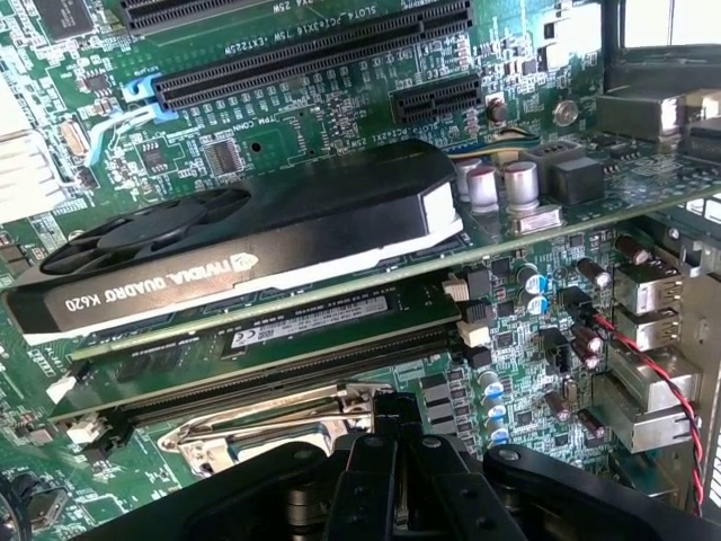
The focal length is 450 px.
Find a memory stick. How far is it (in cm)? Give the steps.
Location: (305, 327)
Endpoints: (50, 416), (460, 313)
Apparent size = sqrt((460 - 50)^2 + (416 - 313)^2) = 423 px
Physical size ≈ 13.1 cm
Depth = focal length * physical size / apparent size = 450 * 13.1 / 423 = 13.9 cm
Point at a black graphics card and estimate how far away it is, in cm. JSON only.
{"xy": [242, 241], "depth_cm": 7.7}
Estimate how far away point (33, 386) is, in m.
0.170
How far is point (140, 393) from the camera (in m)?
0.137
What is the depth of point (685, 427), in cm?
16.8
